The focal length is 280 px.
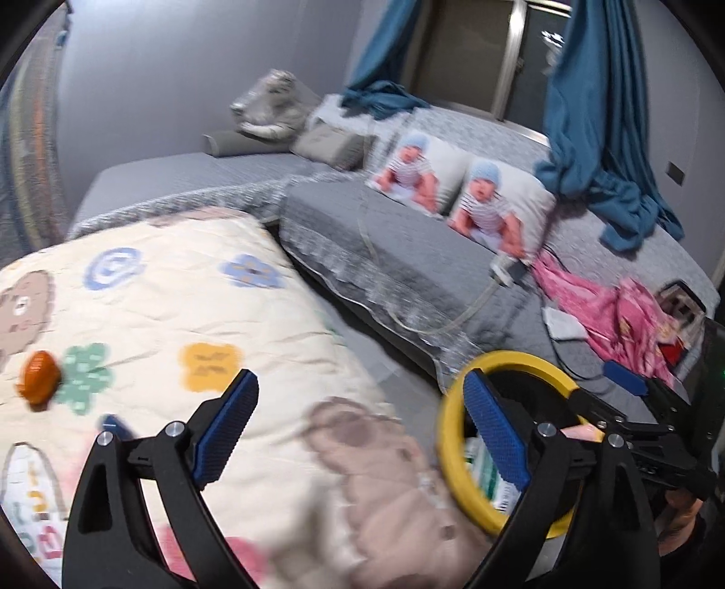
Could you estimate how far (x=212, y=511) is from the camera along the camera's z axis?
127 millimetres

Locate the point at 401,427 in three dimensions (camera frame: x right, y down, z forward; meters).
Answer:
(0.039, 0.132, 0.254)

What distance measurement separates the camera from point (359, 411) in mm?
235

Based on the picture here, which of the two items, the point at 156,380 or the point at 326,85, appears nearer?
the point at 156,380

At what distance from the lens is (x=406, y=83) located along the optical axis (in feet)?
5.367

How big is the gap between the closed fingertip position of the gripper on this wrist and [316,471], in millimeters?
109

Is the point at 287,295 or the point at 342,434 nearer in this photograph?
the point at 342,434

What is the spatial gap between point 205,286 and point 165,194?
872 mm

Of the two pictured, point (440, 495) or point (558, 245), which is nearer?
point (440, 495)

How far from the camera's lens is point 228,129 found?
156.7cm

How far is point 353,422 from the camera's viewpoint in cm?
22.0

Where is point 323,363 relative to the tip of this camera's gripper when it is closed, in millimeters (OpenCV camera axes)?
(-38, 34, 139)

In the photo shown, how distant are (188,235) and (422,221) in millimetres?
840

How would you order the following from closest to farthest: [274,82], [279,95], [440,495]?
[440,495] → [274,82] → [279,95]

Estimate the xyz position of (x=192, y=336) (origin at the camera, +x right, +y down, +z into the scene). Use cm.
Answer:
(-17.3, 4.3, 24.3)

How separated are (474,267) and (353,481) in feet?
2.492

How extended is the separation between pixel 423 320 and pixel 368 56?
1732mm

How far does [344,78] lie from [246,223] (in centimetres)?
226.5

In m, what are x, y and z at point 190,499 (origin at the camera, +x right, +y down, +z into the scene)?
(-0.039, 0.047, 0.041)

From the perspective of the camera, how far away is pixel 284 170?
127.9cm

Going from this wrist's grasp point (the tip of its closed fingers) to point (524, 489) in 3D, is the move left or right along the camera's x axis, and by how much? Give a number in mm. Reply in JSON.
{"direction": "right", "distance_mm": 45}

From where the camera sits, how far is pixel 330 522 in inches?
5.58

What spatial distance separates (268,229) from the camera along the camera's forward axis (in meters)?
1.186

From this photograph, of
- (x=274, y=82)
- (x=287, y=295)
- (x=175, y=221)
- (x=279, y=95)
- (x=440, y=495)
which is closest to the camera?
(x=440, y=495)

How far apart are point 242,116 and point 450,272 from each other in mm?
1634

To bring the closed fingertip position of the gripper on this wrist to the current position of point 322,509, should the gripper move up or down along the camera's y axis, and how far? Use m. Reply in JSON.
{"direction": "down", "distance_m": 0.114}

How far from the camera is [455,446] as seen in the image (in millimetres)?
238
